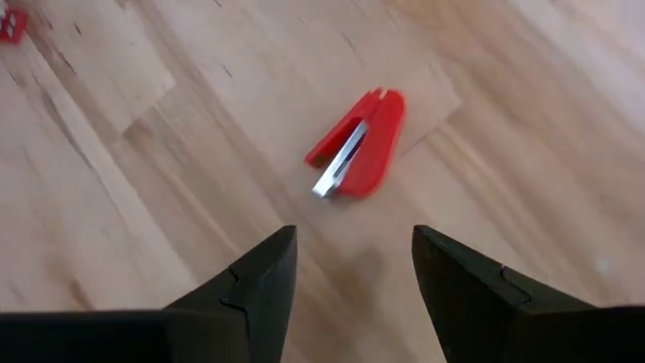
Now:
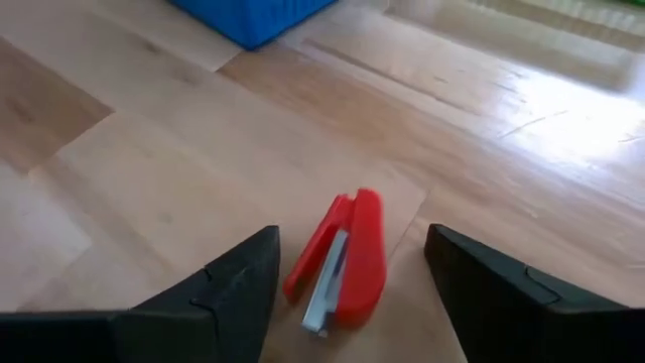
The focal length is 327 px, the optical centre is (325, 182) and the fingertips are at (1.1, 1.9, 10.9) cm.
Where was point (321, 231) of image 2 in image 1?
[346, 120]
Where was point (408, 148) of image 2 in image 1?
[465, 46]
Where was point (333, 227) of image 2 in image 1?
[357, 119]
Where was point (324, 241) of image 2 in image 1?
[346, 129]
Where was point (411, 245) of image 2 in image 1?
[428, 149]
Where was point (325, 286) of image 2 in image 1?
[336, 167]
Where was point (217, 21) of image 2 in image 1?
out of view
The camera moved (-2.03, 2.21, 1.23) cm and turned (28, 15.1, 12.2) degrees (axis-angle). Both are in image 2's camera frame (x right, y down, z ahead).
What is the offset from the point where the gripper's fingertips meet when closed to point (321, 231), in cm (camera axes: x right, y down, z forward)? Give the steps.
In image 1: (346, 120)
Lens distortion: small
Corrected for the turn = (346, 120) rotated by (-28, -15.1, -12.2) degrees = (261, 290)
Parallax in x = 261 - 321 = -60 px
Pixels from centre = 261 - 325 = -64 px
Depth = (focal length · move right - pixels from centre · move ahead) / parallax = (327 · (-2.03) - (-64) · 1.23) / (-60) = (-663.81 - (-78.72)) / (-60) = -585.09 / (-60) = 9.8 cm
Right of the camera = (x - centre x) · depth / focal length = (321 - 325) · 9.8 / 327 = -0.1 cm
Down from the camera = (y - centre y) · depth / focal length = (231 - 182) · 9.8 / 327 = 1.5 cm
From the fingertips = (right, down, depth) - fingertips = (-0.1, 1.5, 9.8) - (1.1, 1.9, 10.9) = (-1.2, -0.4, -1.1) cm
If I closed now, would that point be between the fingertips? yes
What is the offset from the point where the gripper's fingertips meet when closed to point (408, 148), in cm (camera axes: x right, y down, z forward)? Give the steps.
In image 1: (465, 46)
Lens distortion: small
Corrected for the turn = (465, 46) rotated by (-28, -15.1, -12.2) degrees = (352, 202)
Parallax in x = 352 - 408 = -56 px
Pixels from centre = 352 - 325 = 27 px
Depth = (focal length · move right - pixels from centre · move ahead) / parallax = (327 · (-2.03) - 27 · 1.23) / (-56) = (-663.81 - 33.21) / (-56) = -697.02 / (-56) = 12.4 cm
Right of the camera = (x - centre x) · depth / focal length = (408 - 325) · 12.4 / 327 = 3.1 cm
Down from the camera = (y - centre y) · depth / focal length = (148 - 182) · 12.4 / 327 = -1.3 cm
From the fingertips = (right, down, depth) - fingertips = (3.1, -1.3, 12.4) - (1.1, 1.9, 10.9) = (2.0, -3.2, 1.5) cm
If I closed now, would that point be between the fingertips? no
